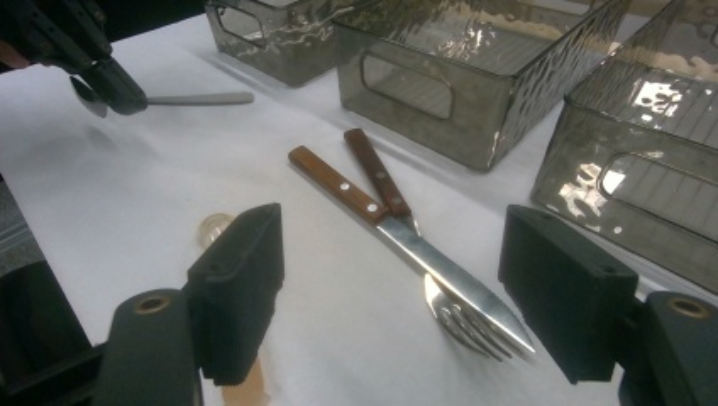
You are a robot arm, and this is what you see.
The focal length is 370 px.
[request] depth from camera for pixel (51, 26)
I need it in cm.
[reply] 24.4cm
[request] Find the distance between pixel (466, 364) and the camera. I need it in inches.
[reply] 6.9in
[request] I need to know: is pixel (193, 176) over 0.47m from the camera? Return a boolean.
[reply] false
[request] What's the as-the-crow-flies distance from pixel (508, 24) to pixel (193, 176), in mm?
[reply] 396mm
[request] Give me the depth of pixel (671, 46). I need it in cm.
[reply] 34.4cm
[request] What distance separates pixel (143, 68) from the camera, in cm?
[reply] 41.1cm
